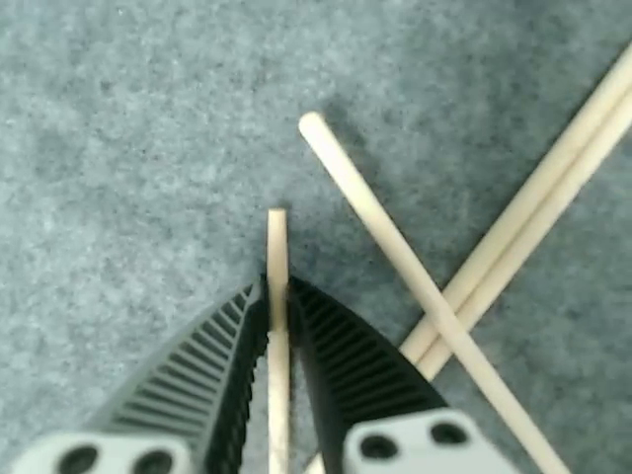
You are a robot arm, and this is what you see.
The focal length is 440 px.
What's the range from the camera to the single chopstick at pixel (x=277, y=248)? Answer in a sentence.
The single chopstick at pixel (x=277, y=248) lies at roughly 11.5 cm from the camera.
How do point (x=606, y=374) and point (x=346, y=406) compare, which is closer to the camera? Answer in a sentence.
Out of point (x=606, y=374) and point (x=346, y=406), closest to the camera is point (x=346, y=406).
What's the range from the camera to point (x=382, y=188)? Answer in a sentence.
Point (x=382, y=188) lies at roughly 11.0 cm from the camera.
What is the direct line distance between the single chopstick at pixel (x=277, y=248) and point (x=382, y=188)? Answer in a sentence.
The actual distance between the single chopstick at pixel (x=277, y=248) and point (x=382, y=188) is close to 3.1 cm.
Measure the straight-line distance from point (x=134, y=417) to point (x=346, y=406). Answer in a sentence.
The vector from point (x=134, y=417) to point (x=346, y=406) has a length of 3.9 cm.
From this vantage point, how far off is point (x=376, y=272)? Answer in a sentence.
The camera is separated from point (x=376, y=272) by 11.5 cm.
